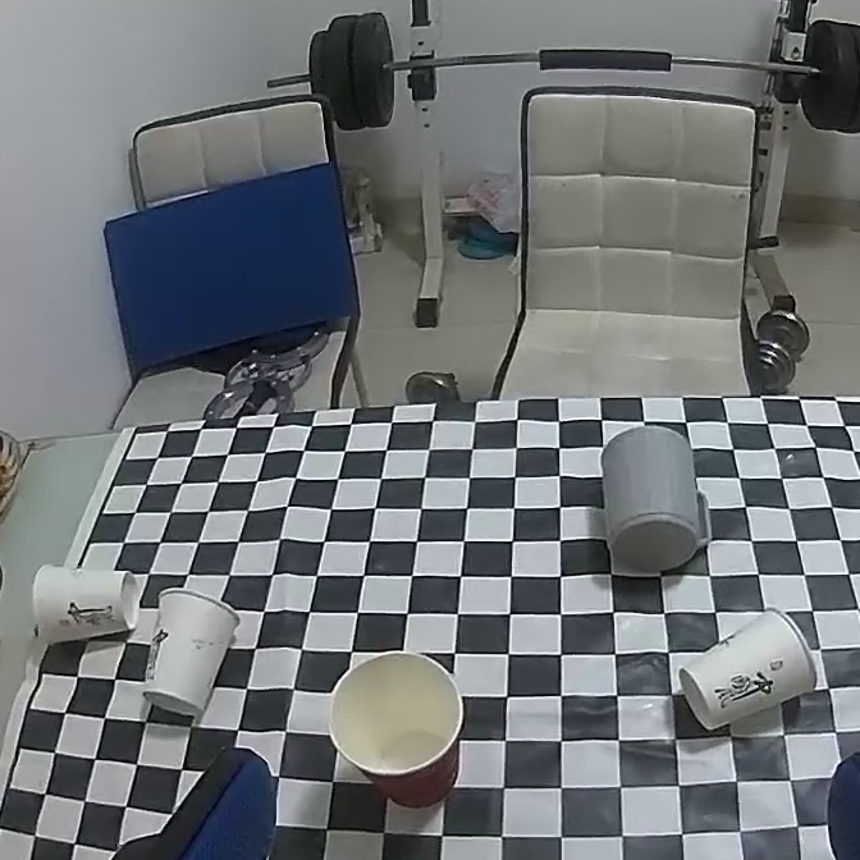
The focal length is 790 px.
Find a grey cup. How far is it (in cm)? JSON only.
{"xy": [658, 522], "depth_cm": 65.6}
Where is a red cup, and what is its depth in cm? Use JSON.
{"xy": [396, 713], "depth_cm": 52.8}
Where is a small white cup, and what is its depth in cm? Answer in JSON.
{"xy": [196, 626], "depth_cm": 60.9}
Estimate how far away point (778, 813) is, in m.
0.57
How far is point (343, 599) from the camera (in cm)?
69.9
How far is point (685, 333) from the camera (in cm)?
142.8
